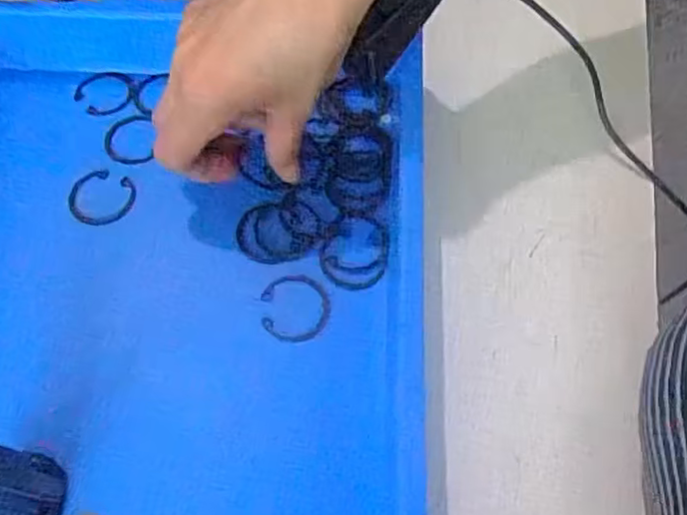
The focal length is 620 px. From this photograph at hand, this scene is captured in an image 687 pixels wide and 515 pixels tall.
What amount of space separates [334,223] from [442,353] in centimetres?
9.2

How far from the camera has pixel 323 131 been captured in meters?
0.372

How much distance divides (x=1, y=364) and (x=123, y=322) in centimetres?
5.8

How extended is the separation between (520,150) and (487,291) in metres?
0.103

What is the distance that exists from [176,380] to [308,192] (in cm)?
12.6

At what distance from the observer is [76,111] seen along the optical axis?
37.7cm

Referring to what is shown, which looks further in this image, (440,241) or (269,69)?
(440,241)

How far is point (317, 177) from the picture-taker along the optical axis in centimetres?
35.7

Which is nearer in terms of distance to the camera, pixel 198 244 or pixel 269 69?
pixel 269 69

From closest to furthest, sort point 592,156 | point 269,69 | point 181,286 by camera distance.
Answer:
point 269,69
point 181,286
point 592,156

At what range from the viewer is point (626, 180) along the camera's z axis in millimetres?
365

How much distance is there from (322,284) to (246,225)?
0.178 feet

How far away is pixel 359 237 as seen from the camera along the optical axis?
339 mm

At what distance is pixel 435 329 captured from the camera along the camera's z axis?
0.320 m

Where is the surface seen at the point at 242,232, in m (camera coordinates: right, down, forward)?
(-0.055, -0.014, 0.337)

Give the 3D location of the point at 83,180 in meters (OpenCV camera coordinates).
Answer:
(-0.149, -0.044, 0.354)

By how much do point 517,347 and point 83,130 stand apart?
278 millimetres

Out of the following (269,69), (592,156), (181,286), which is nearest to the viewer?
(269,69)

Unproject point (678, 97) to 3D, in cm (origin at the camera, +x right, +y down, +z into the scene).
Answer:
(23.4, -11.2, 43.3)

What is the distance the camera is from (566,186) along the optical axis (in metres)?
0.363

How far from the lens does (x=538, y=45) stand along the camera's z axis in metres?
0.403

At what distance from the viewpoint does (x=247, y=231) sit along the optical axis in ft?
1.106
